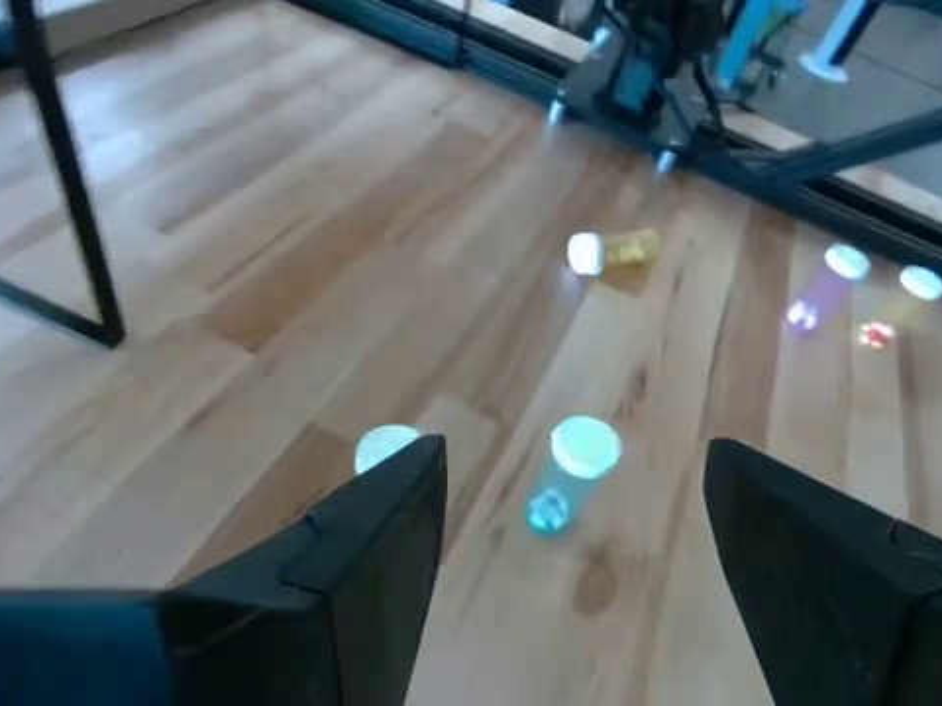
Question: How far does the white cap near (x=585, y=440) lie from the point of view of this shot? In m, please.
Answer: 0.256

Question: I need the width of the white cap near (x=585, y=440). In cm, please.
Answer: 2.6

